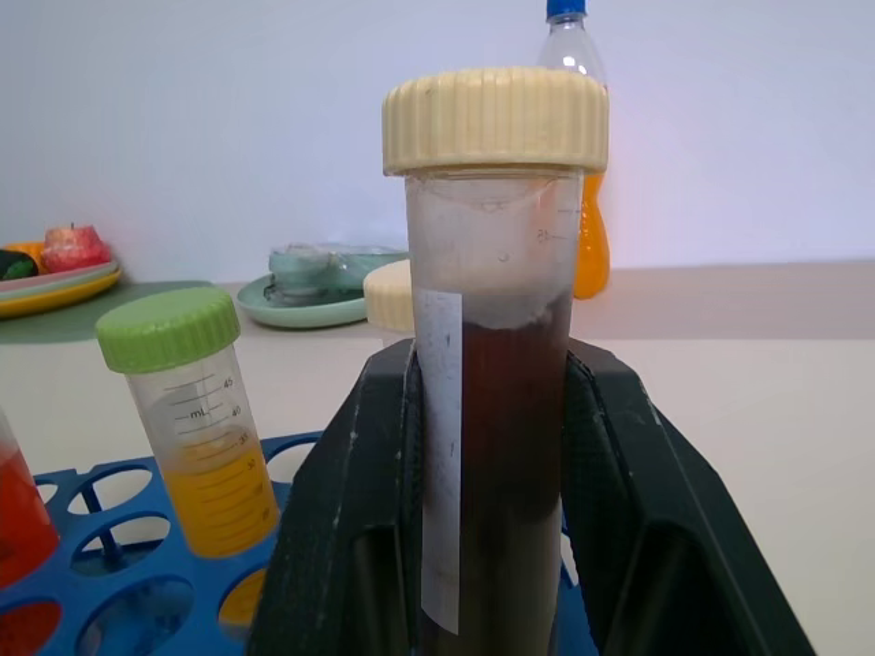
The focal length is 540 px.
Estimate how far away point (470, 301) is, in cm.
7.4
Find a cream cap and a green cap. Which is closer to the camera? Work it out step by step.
Cream cap: at (481, 116), depth ≈ 6.7 cm
Green cap: at (171, 328), depth ≈ 13.0 cm
Depths: 6.7 < 13.0
Answer: cream cap
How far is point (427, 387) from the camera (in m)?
0.08
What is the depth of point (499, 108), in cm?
6.7
